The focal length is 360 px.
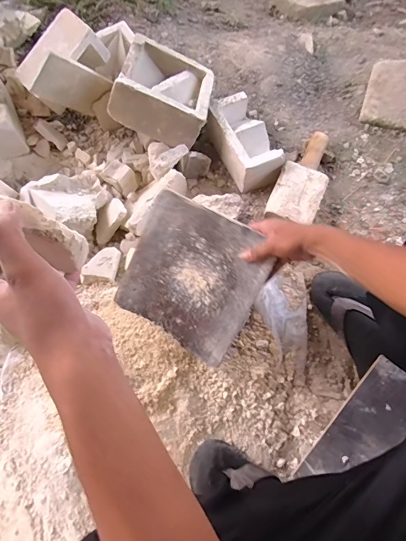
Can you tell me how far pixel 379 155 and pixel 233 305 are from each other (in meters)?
0.563

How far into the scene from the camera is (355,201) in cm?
84.8

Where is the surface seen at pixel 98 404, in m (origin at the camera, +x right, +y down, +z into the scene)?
(-0.070, 0.090, 0.243)

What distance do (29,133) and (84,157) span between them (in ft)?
0.530

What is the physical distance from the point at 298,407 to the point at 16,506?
52.1cm

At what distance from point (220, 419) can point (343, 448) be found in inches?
8.05

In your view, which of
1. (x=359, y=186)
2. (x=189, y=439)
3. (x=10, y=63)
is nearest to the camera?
(x=189, y=439)

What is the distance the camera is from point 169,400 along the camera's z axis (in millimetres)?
632

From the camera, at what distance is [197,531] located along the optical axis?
0.246 metres

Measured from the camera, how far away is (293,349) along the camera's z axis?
0.721 metres

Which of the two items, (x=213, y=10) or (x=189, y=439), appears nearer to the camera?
(x=189, y=439)

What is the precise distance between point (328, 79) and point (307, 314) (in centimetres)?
67.2

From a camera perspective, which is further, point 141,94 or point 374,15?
point 374,15

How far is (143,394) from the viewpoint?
0.627 metres

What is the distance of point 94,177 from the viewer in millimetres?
810

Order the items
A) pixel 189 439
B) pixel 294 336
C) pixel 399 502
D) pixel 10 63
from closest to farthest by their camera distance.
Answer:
pixel 399 502, pixel 189 439, pixel 294 336, pixel 10 63

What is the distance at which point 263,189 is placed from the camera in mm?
874

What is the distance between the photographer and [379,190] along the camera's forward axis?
85.2 centimetres

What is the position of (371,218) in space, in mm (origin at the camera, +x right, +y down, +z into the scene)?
(384, -118, 828)

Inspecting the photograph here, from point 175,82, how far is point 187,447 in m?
0.750

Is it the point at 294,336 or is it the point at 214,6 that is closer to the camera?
the point at 294,336

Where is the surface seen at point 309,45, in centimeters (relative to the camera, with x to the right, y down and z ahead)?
(30.8, -65.0, 105.2)

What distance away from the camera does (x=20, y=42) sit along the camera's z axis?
1052mm
